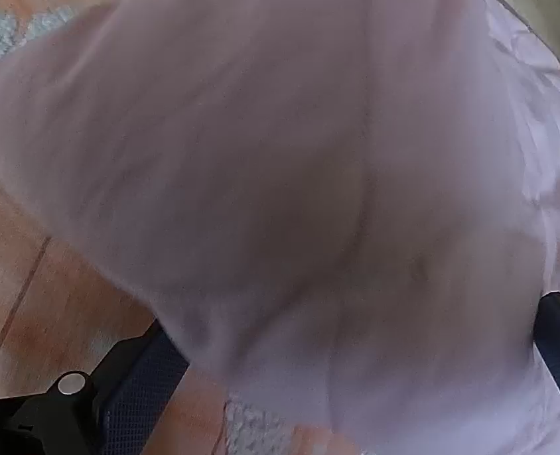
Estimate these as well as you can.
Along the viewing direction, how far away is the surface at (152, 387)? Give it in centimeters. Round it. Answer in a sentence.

In camera coordinates, the surface at (152, 387) has a depth of 9 cm.

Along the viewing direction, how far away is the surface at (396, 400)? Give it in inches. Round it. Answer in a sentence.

The distance from the camera to the surface at (396, 400) is 3 in.

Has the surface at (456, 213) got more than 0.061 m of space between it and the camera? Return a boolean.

true

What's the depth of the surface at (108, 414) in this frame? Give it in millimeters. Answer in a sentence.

From the viewpoint of this photo, the surface at (108, 414) is 68 mm away.

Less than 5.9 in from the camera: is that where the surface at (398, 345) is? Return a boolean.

true

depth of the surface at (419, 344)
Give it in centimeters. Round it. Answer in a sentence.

The camera sees the surface at (419, 344) at a depth of 9 cm.

